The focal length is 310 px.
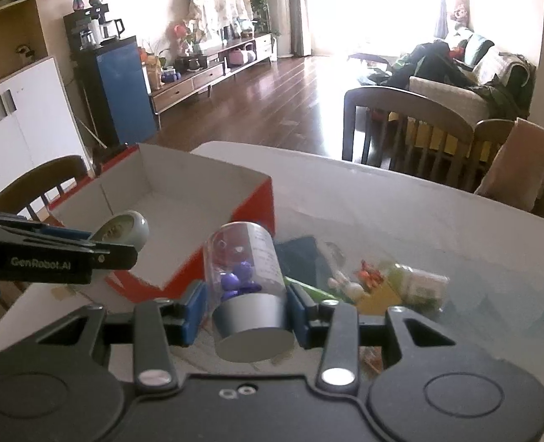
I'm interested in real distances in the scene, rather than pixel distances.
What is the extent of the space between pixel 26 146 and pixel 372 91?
190.8cm

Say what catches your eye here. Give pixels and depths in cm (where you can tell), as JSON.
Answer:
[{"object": "clear plastic jar", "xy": [246, 273]}, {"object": "box", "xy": [171, 207], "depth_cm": 53.9}, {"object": "white table", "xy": [421, 215], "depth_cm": 49.0}, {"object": "tape dispenser", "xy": [125, 229], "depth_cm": 22.2}]

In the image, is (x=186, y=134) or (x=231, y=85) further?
(x=231, y=85)

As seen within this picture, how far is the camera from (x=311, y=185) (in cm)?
56.8

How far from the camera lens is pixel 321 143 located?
2266 millimetres

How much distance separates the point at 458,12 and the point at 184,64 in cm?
379.4

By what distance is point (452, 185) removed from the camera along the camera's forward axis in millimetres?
889

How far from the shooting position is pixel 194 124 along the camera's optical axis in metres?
2.656

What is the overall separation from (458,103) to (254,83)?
8.309 ft

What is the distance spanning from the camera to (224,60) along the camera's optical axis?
316.0 cm

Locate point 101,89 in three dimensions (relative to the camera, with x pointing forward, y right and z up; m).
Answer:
(1.850, -1.214, 0.953)

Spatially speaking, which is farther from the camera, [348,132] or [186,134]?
[186,134]

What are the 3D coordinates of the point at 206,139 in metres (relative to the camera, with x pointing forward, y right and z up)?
(2.399, -0.524, 0.655)

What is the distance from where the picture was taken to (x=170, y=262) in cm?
43.7

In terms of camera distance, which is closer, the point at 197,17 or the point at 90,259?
the point at 90,259

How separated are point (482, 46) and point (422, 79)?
3.963 ft

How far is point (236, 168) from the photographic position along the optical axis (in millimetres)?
428

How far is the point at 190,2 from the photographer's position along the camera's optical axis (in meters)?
2.698
